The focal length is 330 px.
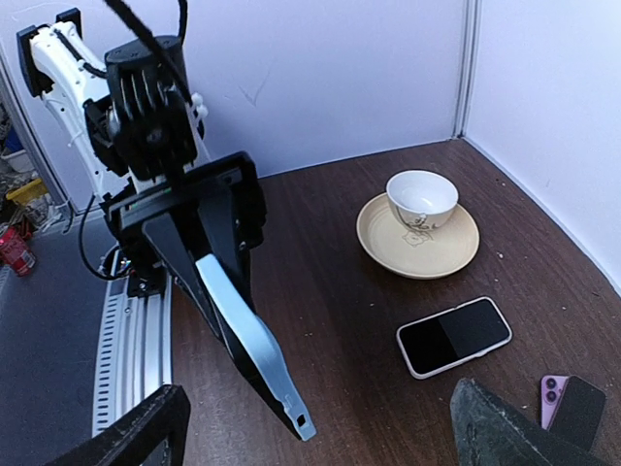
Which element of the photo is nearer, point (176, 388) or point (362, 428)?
point (176, 388)

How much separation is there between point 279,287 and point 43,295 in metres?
0.48

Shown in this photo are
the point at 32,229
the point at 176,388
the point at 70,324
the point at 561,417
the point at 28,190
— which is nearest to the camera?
the point at 176,388

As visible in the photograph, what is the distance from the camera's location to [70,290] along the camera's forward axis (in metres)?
0.49

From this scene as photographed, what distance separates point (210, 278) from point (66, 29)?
38.6cm

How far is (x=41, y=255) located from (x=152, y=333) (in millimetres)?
414

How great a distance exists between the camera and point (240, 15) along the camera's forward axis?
1.677 ft

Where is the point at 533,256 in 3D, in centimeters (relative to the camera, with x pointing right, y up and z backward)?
(36.8, -4.4, -47.3)

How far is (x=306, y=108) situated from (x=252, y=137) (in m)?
0.13

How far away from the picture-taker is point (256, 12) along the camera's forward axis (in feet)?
1.70

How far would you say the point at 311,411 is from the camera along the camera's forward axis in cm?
34.3

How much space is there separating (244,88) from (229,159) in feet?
1.57

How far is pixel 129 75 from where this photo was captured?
6.93 inches

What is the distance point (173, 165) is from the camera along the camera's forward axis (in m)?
0.16

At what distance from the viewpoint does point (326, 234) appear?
551 mm

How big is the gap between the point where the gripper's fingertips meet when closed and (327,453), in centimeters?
28.4

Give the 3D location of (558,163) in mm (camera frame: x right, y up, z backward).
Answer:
(478, 132, -517)

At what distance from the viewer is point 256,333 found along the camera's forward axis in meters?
0.14

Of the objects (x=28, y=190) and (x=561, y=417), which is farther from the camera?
(x=28, y=190)

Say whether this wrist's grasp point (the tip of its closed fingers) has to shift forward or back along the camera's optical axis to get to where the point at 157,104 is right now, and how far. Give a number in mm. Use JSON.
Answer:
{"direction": "forward", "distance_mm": 30}

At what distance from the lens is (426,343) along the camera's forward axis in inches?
15.02

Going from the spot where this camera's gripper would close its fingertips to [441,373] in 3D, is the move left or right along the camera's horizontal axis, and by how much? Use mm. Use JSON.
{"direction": "right", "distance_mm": 154}

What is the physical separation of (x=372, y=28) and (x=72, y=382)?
838 millimetres

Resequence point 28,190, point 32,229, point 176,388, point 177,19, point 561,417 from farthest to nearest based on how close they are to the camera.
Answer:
point 28,190
point 32,229
point 177,19
point 561,417
point 176,388

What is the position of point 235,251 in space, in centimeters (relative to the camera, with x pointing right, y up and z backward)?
(-4.3, -1.1, -17.5)

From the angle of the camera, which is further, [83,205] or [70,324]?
[83,205]

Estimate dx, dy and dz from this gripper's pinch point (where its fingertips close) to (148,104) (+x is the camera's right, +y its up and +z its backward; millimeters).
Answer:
(-73, 108, -29)
